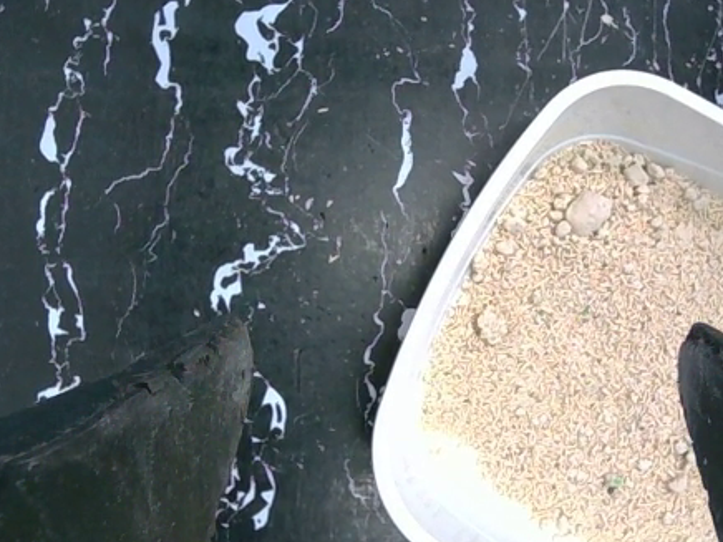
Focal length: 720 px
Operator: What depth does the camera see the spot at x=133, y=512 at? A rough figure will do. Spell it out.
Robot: One hundred five millimetres.
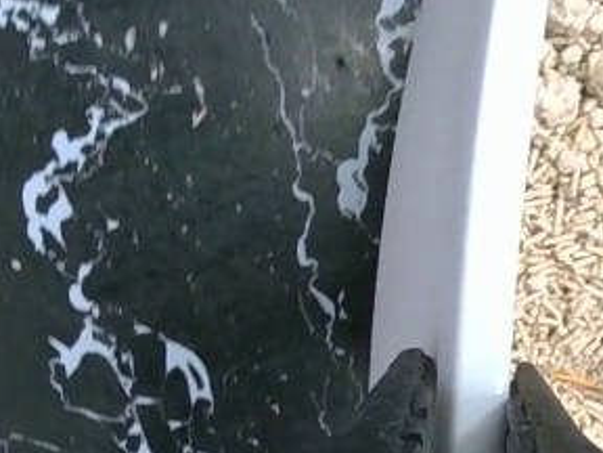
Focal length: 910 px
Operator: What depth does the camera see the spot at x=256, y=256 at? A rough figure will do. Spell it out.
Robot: Three hundred thirty-eight millimetres.
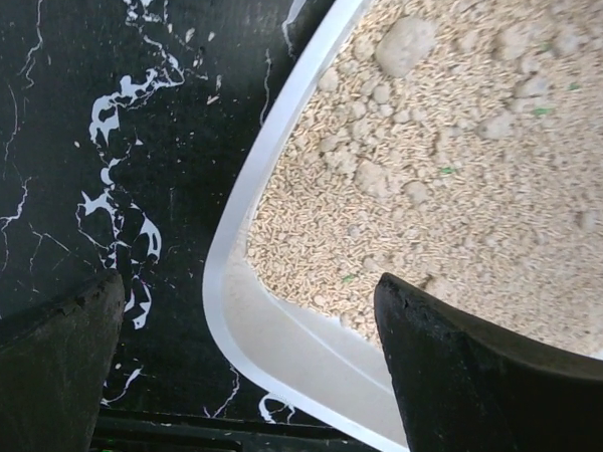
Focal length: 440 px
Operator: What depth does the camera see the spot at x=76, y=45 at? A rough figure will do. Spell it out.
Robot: Two hundred twenty millimetres.
